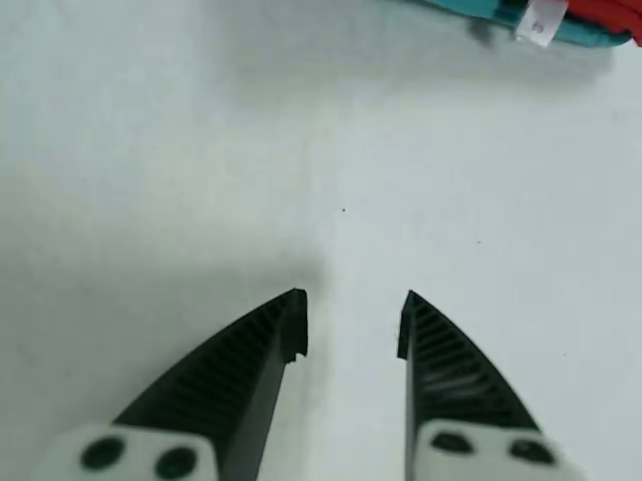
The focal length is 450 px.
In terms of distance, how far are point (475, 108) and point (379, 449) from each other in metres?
0.128

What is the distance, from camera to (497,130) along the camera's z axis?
0.177 metres

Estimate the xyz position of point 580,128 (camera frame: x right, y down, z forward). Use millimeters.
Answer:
(104, -47, 190)

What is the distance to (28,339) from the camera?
0.119m

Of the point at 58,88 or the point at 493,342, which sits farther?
the point at 493,342

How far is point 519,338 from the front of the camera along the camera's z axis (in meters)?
0.173

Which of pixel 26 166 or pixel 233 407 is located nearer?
pixel 233 407

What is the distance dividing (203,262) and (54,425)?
57 mm

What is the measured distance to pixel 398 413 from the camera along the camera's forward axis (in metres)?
0.153

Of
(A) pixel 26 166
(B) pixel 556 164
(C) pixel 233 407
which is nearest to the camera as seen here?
(C) pixel 233 407

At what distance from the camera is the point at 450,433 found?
77 mm

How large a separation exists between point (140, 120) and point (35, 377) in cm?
7.5

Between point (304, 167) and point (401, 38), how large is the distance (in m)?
0.062

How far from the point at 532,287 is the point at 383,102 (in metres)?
0.091

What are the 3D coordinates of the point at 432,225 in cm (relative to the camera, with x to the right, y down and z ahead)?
(3.7, -0.5, 16.4)

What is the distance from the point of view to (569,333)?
0.595ft

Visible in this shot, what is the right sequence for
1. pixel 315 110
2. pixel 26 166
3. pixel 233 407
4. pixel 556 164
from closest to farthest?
pixel 233 407 < pixel 26 166 < pixel 315 110 < pixel 556 164

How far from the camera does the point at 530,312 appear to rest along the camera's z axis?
0.576 feet

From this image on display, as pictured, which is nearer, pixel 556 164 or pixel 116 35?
pixel 116 35

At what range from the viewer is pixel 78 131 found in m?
0.127

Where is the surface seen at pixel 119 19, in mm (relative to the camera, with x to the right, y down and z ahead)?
(-62, -65, 132)

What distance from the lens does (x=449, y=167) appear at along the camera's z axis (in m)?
0.168

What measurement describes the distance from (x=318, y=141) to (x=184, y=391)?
0.301 feet
